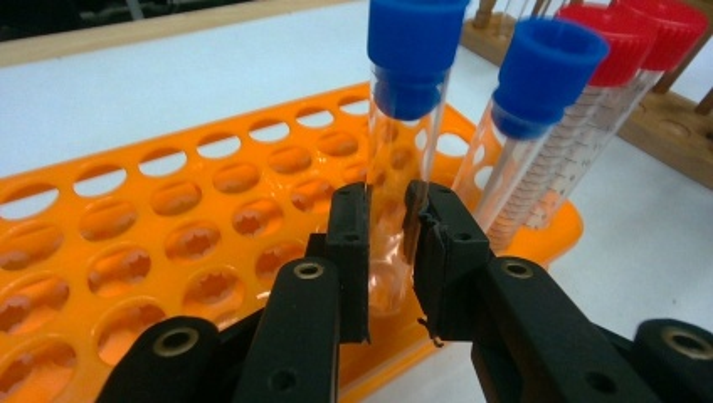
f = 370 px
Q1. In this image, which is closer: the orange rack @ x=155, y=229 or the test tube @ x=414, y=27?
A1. the test tube

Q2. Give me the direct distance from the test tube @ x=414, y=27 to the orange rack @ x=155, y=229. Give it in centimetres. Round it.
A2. 11 centimetres

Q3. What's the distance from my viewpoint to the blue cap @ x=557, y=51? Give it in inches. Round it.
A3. 2 inches

